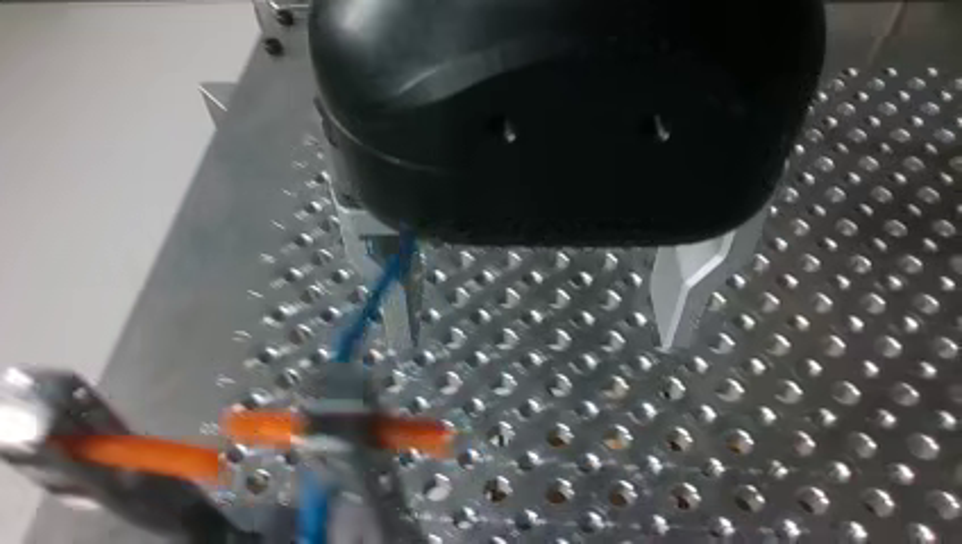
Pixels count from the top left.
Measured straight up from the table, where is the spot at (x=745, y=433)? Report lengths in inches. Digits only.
0.0

